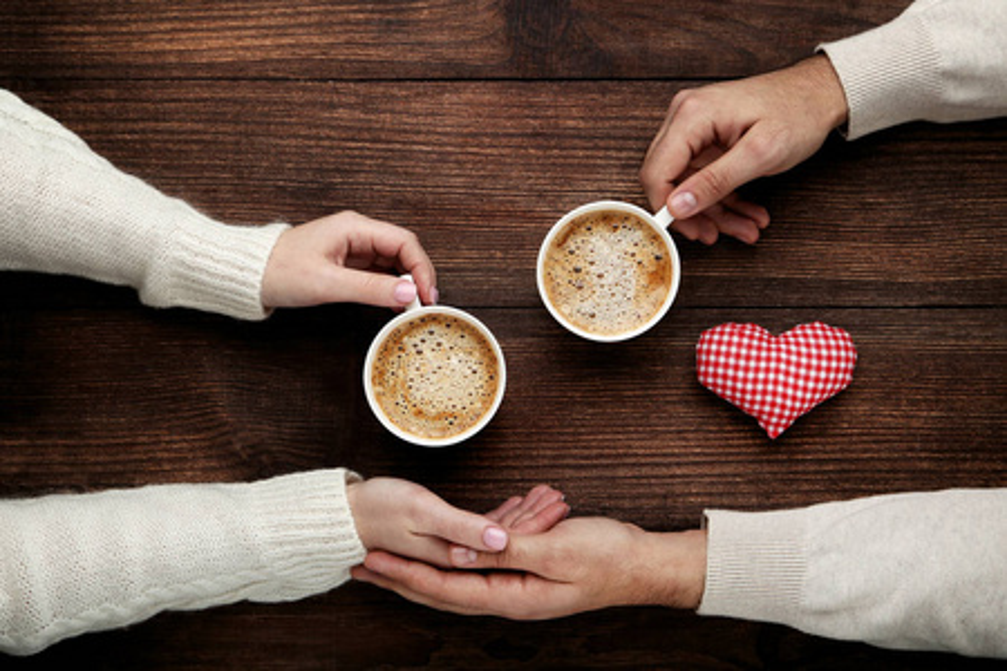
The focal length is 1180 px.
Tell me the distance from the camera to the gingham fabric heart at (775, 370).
It's roughly 65.9cm from the lens.
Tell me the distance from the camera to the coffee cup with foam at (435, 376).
It's roughly 65.1cm from the lens.
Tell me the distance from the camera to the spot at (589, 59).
It's roughly 69.0cm from the lens.
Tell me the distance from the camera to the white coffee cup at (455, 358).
It's roughly 65.1cm from the lens.
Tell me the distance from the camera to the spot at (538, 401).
It's roughly 69.0cm from the lens.
